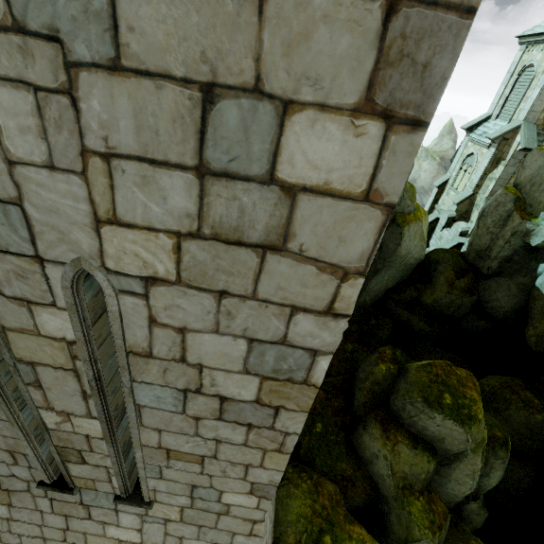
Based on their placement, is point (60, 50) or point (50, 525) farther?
point (50, 525)

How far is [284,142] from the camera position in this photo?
133cm

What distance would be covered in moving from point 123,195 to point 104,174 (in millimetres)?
125

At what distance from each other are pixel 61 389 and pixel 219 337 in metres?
1.64

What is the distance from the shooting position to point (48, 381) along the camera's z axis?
254cm

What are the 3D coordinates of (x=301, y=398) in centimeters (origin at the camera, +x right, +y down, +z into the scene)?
(22, 97, 234)

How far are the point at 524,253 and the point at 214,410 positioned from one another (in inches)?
569

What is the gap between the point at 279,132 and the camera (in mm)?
1302

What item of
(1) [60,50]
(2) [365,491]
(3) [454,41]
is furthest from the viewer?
(2) [365,491]

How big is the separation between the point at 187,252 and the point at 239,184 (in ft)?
1.65

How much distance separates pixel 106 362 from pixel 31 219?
1.32m

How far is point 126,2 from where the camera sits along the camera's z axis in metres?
1.11

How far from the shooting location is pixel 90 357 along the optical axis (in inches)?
90.4

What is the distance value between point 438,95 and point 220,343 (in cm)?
180

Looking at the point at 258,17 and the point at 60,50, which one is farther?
the point at 60,50

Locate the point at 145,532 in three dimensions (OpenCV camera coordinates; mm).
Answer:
(-1730, 3542, 4119)

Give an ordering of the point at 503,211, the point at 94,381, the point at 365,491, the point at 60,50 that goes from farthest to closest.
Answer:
the point at 503,211 → the point at 365,491 → the point at 94,381 → the point at 60,50

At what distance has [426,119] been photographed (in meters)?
1.24

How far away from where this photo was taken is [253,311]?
1896 mm

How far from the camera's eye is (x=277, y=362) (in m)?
2.14

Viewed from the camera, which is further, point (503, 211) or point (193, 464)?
point (503, 211)

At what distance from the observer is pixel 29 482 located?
382 centimetres

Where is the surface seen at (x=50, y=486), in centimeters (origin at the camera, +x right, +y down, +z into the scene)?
(-276, 267, 374)
